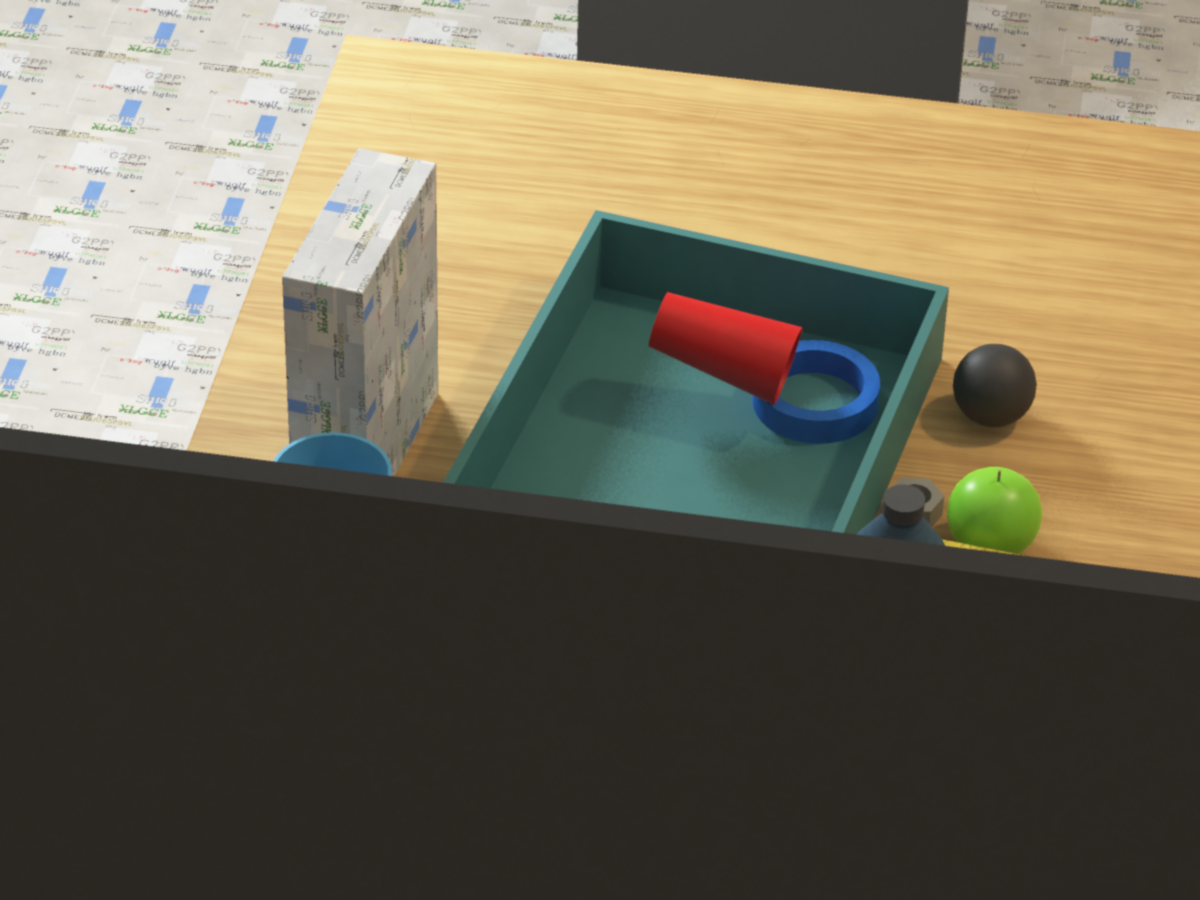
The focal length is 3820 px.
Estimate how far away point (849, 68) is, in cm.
466.2
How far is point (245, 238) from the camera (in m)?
4.591
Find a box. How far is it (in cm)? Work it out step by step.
Location: (366, 307)
Edges: (360, 148), (360, 436)
Size in the image = 436 − 148 = 288 px
Actual size ≈ 22.5 cm
Depth = focal length × actual size ÷ size in the image = 3820 × 22.5 ÷ 288 = 298.4 cm
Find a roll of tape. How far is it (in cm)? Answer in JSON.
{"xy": [825, 420], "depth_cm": 301.7}
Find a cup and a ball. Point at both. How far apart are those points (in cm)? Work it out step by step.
Cup: pixel (727, 344), depth ≈ 299.4 cm
Ball: pixel (994, 385), depth ≈ 301.1 cm
Offset in the image plane ≈ 21.3 cm
Depth offset = 301.1 − 299.4 = 1.7 cm
Total distance = √(offset in the image plane² + depth offset²) = √(21.3² + 1.7²) = 21.4 cm
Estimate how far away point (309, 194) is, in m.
3.273
